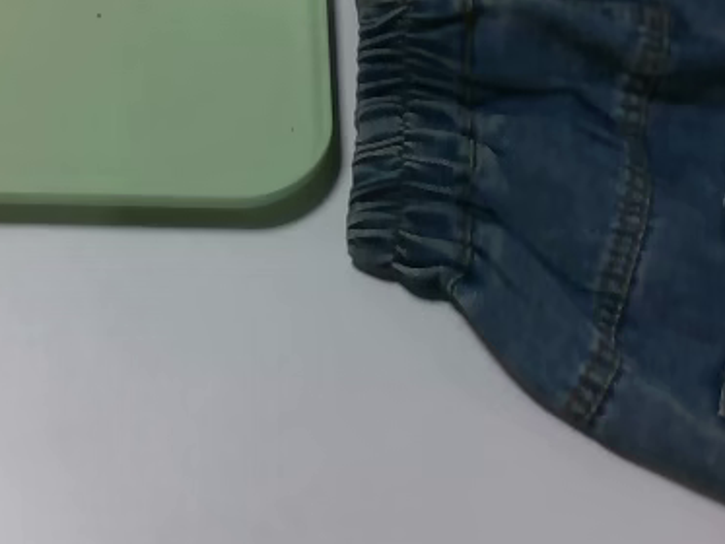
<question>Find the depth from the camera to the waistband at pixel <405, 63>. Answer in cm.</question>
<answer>40.7 cm</answer>
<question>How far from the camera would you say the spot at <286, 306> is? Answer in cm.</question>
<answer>38.8 cm</answer>
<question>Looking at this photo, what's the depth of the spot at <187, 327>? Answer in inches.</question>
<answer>15.0 in</answer>
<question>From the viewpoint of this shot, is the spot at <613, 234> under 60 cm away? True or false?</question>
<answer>true</answer>
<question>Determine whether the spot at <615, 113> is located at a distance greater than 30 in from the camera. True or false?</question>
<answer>false</answer>
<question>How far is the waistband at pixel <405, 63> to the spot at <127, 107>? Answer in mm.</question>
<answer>99 mm</answer>
